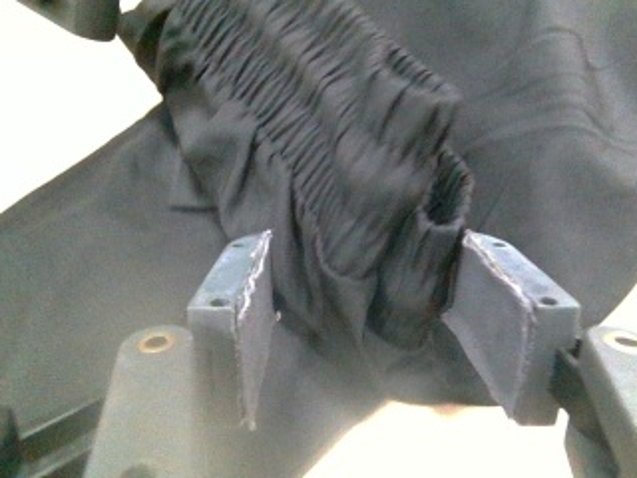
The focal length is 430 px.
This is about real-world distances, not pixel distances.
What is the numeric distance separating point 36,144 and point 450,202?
0.24 m

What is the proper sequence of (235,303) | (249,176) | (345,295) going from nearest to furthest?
(235,303) → (345,295) → (249,176)

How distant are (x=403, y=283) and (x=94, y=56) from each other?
28.3cm

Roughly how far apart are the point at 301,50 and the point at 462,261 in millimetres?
81

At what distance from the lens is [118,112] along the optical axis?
0.821ft

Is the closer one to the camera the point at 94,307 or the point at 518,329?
the point at 518,329

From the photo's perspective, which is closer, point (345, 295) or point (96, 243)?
point (345, 295)

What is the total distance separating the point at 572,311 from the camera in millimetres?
68

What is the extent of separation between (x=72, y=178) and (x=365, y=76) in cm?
14.7

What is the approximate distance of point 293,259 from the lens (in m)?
0.13

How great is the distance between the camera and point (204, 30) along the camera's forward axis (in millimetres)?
158

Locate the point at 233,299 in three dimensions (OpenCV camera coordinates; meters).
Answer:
(-0.014, 0.010, 0.071)

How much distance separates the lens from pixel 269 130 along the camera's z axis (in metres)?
0.14

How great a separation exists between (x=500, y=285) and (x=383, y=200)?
0.103ft

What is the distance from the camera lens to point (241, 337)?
0.230 feet

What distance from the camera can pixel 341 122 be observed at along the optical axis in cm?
11.2

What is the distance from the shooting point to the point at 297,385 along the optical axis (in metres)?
0.14

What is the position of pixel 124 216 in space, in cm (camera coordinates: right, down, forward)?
(-8.1, -1.0, 18.3)

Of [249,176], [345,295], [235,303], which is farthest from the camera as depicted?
[249,176]

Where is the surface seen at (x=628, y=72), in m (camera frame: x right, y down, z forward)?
(0.130, -0.070, 0.178)

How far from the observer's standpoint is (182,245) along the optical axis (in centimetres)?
17.5

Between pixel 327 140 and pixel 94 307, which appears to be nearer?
pixel 327 140
